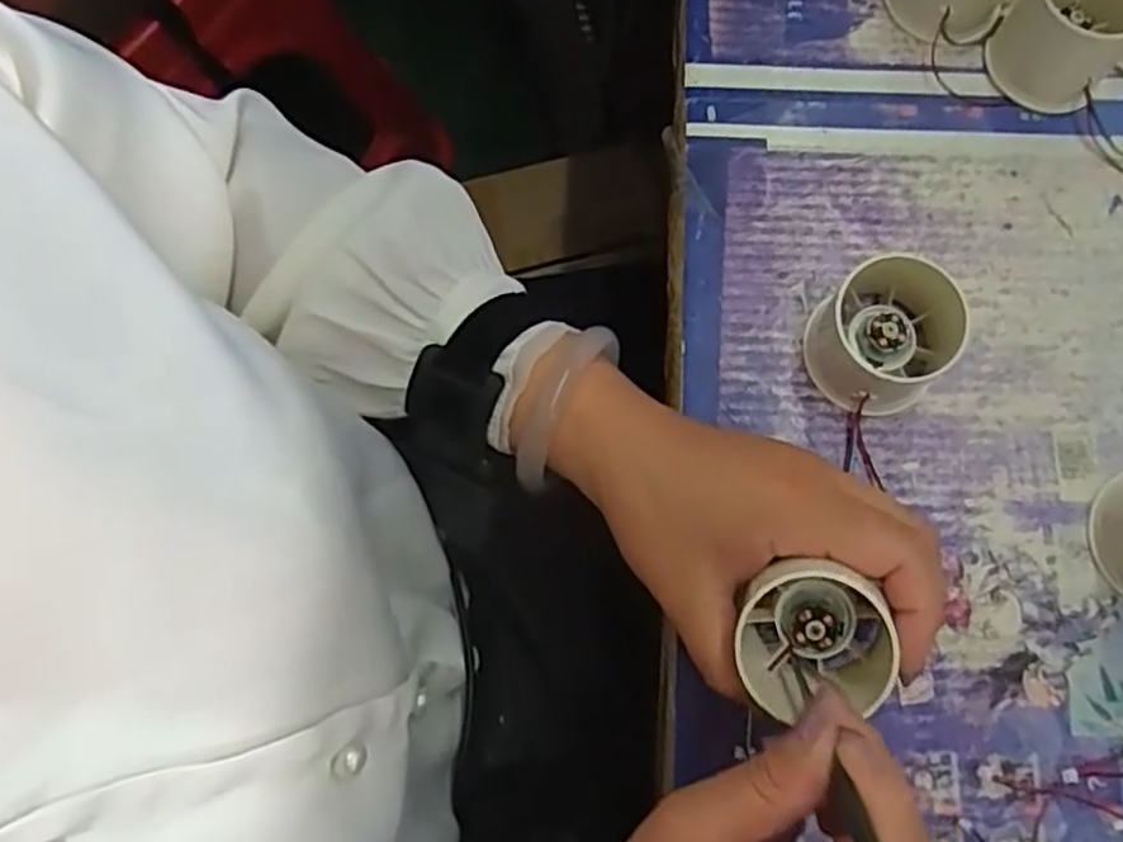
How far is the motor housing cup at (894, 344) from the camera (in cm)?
33.4
